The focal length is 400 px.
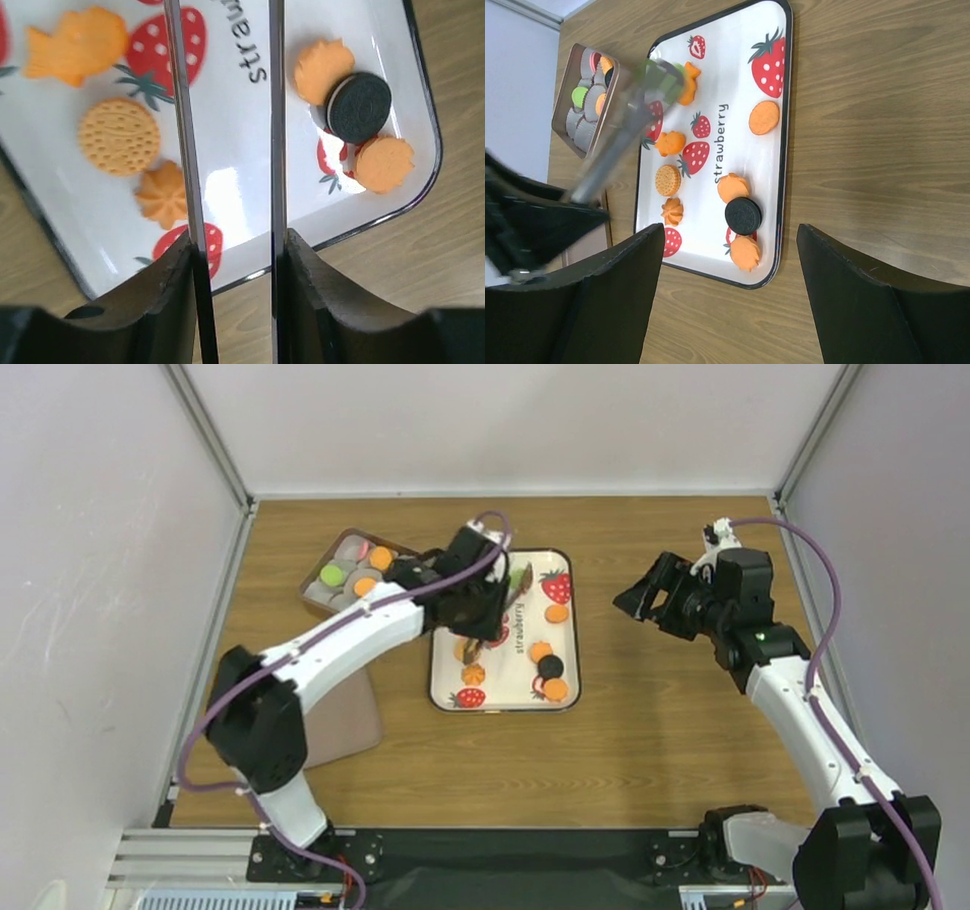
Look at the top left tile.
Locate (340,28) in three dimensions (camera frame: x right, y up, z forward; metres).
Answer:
(0.063, 0.098, 0.256)

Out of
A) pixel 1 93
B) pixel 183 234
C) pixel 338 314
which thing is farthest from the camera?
pixel 1 93

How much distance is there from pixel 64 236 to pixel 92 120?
0.078 m

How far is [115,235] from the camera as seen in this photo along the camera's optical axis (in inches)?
10.59

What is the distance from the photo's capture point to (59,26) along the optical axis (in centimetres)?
22.2

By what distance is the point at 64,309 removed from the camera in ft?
0.925

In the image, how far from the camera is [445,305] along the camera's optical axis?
0.337 m

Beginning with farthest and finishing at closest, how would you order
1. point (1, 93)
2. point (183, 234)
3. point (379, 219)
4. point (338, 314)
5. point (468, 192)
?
point (468, 192) → point (379, 219) → point (1, 93) → point (183, 234) → point (338, 314)

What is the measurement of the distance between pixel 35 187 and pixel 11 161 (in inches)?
0.79

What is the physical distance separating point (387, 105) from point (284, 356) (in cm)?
18.9

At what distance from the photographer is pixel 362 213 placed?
28.4 cm

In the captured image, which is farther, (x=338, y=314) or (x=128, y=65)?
(x=128, y=65)

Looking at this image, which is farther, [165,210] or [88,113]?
[165,210]

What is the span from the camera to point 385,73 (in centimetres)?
26.5

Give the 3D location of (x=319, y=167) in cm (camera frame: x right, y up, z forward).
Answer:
(5.3, 1.0, 27.9)

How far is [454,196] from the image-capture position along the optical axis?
307mm

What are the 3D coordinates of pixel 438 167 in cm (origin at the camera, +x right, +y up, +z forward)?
(13.8, 1.0, 27.6)

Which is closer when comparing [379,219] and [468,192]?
[379,219]

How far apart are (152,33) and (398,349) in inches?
9.30

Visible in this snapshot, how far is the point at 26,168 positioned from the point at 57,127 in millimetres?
31

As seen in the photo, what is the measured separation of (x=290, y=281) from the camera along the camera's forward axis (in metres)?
0.114

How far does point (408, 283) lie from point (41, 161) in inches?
11.37

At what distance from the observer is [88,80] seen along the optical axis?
241 millimetres
